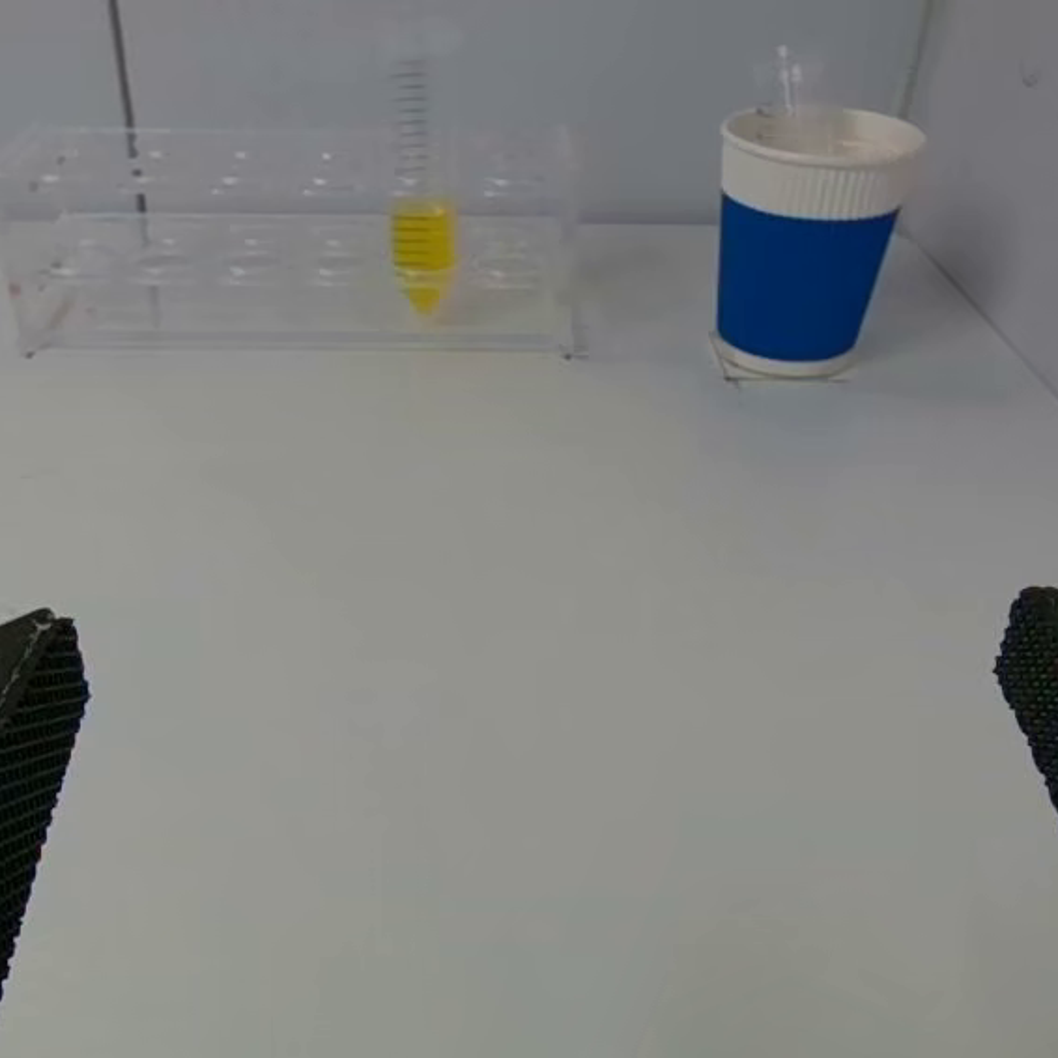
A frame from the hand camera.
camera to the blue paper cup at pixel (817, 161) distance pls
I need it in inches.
Close to 17.4 in.
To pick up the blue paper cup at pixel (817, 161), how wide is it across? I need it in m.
Around 0.062 m across.
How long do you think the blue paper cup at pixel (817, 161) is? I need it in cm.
Maybe 10.9 cm.
